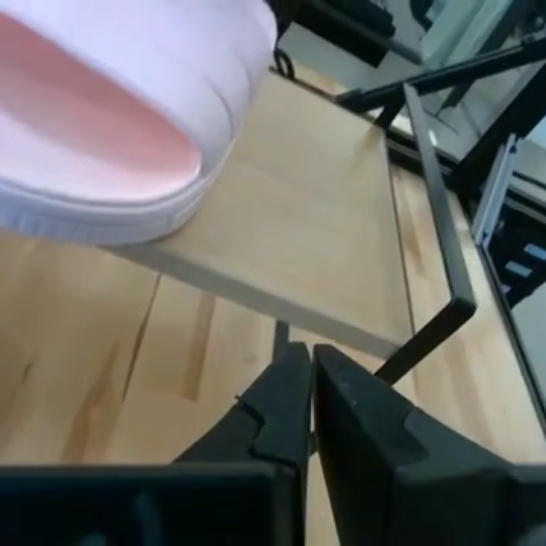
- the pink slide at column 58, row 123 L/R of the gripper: left
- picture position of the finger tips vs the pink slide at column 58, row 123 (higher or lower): lower
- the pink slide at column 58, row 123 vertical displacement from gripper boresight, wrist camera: up 4.9 cm
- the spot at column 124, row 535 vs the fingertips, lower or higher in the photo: lower
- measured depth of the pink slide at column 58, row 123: 15.1 cm
